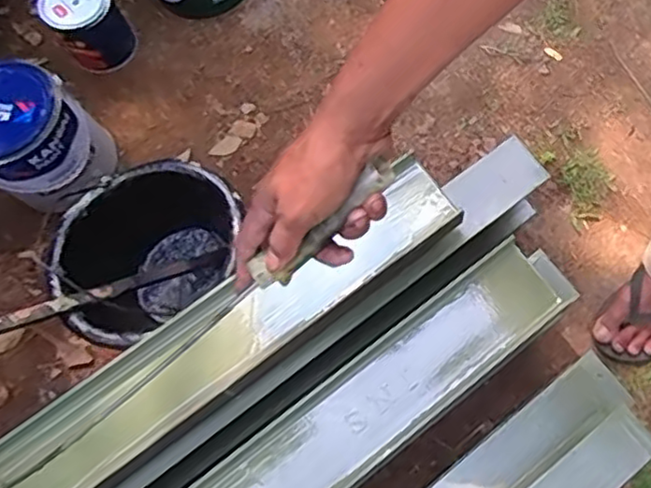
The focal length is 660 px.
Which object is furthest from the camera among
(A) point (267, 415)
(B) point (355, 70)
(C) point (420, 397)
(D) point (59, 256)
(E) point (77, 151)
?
(E) point (77, 151)

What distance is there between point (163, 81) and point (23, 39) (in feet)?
0.851

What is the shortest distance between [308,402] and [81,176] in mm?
575

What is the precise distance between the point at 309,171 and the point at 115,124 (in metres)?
0.804

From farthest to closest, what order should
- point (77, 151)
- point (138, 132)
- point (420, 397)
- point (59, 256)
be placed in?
point (138, 132)
point (77, 151)
point (59, 256)
point (420, 397)

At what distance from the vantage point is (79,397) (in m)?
0.790

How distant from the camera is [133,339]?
92.7 cm

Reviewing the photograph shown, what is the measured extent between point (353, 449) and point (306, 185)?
0.367 m

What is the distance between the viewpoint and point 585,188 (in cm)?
102.9

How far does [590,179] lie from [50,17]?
90.9 cm

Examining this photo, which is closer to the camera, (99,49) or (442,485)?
(442,485)

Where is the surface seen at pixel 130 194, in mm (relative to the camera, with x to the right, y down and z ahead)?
(-268, -78, 1021)

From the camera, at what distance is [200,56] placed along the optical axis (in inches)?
47.70

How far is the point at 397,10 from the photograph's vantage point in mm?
409

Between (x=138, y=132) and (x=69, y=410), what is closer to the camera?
(x=69, y=410)

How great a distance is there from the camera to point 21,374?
43.70 inches

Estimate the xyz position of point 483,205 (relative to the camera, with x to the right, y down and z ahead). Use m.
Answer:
(0.201, -0.050, 0.817)

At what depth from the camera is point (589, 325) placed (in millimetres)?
960

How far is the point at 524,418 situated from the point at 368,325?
0.210 m

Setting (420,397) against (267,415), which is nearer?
(420,397)

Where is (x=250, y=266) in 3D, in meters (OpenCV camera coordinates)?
(-0.053, 0.014, 0.543)

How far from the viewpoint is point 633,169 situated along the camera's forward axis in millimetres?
1033

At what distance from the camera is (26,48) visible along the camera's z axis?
4.115 ft
